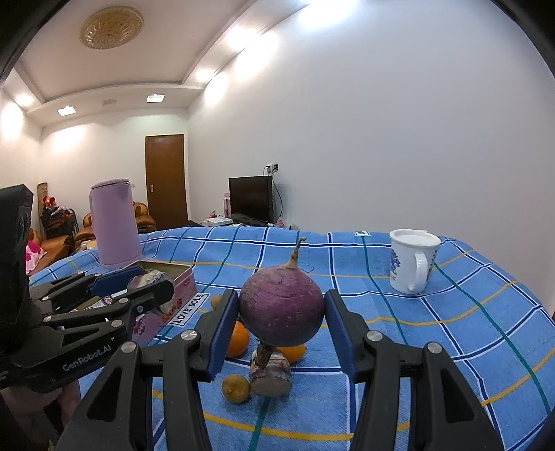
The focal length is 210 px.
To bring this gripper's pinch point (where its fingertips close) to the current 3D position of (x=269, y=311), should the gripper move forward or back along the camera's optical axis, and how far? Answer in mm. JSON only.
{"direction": "back", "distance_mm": 30}

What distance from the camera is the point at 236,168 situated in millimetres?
2514

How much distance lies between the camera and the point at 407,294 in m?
0.316

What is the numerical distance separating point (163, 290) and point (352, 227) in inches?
56.38

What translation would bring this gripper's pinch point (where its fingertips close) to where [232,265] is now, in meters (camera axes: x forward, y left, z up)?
(0.311, 0.101, -0.021)

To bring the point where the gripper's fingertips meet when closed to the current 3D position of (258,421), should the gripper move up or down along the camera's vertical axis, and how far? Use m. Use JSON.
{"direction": "down", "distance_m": 0.117}

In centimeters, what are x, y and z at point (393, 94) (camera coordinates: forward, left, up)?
(96.1, -70.8, 89.9)

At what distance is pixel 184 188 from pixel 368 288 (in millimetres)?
4600

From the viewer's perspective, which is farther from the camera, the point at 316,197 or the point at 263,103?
the point at 263,103

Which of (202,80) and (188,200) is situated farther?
(188,200)

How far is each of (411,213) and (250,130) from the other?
1.873 meters

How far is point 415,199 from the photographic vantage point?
1.045 m

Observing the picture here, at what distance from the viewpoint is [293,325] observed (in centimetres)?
9.8

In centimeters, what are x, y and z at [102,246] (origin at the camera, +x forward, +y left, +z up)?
(41.6, 46.4, -1.9)

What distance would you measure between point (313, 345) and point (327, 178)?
1457mm

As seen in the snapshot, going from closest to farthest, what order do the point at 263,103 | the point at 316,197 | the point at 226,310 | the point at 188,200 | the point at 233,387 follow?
the point at 226,310 < the point at 233,387 < the point at 316,197 < the point at 263,103 < the point at 188,200

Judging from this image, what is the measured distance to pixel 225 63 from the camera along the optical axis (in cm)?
236.9

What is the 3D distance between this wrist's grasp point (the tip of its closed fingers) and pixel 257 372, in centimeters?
8.3

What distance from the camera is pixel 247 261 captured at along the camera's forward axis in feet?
1.496

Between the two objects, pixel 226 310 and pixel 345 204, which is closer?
pixel 226 310

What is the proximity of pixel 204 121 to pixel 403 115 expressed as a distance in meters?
3.267

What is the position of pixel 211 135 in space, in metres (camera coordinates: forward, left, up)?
(2.963, 1.077, 1.638)

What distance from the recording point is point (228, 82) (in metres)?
2.368

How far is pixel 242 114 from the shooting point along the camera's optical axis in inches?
87.03

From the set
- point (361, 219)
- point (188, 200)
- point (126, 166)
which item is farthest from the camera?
point (188, 200)

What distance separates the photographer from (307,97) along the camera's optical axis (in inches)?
57.94

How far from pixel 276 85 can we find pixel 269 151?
704 mm
